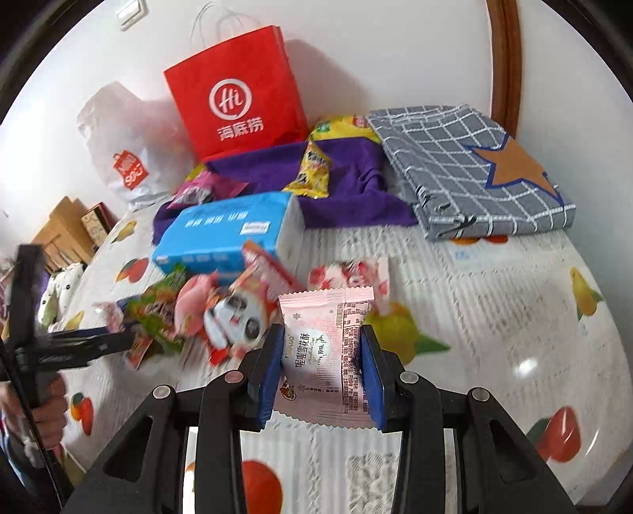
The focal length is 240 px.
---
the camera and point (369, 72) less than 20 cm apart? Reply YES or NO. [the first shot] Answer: NO
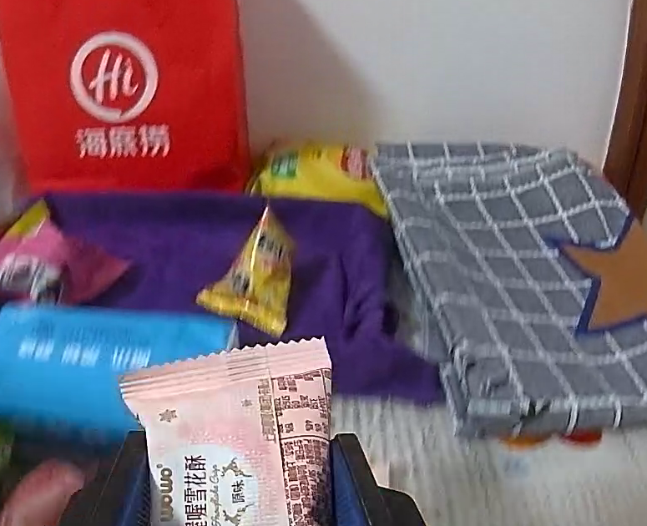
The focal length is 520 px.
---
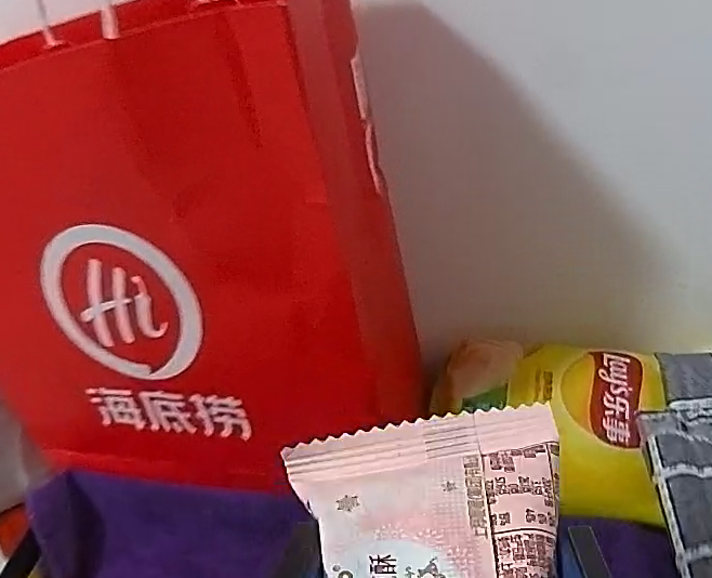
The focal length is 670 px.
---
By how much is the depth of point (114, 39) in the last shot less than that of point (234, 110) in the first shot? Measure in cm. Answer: 14.7
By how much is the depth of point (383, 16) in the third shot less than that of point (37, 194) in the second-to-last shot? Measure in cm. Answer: 16.7
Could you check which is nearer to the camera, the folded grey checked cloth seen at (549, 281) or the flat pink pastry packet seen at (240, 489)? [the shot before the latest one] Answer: flat pink pastry packet
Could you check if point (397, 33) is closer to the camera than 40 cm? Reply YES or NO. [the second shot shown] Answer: NO
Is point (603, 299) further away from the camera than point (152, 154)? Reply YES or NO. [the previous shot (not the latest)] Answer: NO
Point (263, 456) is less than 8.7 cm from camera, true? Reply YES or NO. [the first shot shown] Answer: NO
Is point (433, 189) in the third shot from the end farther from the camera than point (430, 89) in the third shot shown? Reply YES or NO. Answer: NO
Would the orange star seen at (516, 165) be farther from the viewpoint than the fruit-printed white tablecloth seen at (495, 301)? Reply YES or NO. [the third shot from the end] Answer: YES
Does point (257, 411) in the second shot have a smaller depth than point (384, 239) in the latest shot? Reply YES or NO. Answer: YES
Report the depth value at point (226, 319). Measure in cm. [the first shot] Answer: 14.7
